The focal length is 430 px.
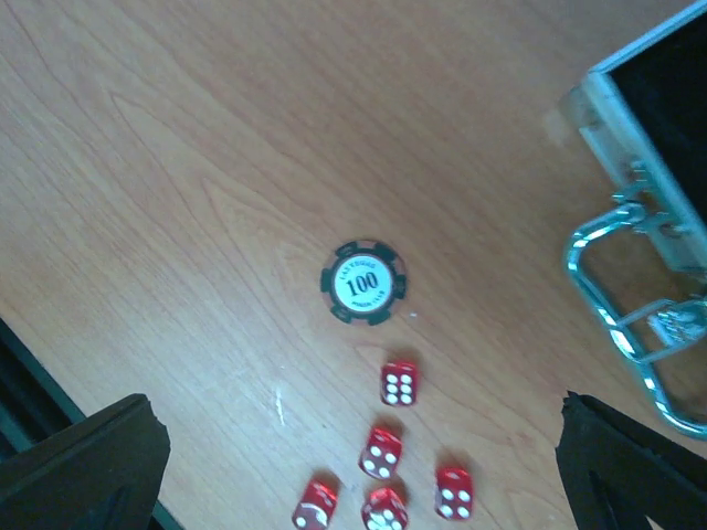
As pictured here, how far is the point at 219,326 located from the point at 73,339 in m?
0.08

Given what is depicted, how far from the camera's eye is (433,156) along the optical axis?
0.20 metres

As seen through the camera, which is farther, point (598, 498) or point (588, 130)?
point (588, 130)

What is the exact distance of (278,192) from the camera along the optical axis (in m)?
0.21

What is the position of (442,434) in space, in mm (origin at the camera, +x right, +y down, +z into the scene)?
(41, 78, 199)

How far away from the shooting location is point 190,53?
21.2 centimetres

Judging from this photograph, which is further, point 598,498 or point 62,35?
point 62,35

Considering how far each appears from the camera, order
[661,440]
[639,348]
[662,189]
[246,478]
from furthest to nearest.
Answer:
[246,478] → [639,348] → [662,189] → [661,440]

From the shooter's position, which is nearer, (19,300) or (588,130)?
(588,130)

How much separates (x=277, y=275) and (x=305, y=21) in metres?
0.12

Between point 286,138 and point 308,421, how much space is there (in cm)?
13.5

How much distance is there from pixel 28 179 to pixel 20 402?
11.5 cm

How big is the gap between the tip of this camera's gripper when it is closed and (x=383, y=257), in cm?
11.2

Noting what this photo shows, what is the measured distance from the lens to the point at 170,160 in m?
0.21

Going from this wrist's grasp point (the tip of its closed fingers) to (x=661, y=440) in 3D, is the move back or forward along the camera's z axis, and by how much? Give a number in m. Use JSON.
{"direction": "back", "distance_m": 0.024}

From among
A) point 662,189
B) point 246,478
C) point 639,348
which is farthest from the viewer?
point 246,478

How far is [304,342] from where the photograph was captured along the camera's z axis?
0.20 metres

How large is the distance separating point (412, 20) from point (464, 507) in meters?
0.22

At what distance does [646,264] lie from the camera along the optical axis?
0.624ft

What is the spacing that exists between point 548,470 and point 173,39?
0.27 m

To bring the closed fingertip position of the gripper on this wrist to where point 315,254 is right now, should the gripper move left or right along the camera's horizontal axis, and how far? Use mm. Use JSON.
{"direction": "left", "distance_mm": 19}

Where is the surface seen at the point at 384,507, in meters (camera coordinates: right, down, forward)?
(0.013, 0.107, 0.190)

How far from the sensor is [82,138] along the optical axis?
0.712ft

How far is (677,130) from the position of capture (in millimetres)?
163

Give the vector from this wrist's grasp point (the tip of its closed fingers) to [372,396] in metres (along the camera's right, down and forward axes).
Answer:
(0.008, 0.028, 0.107)

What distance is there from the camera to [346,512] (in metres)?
0.20

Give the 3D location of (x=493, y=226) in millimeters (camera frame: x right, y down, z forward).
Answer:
(63, -17, 198)
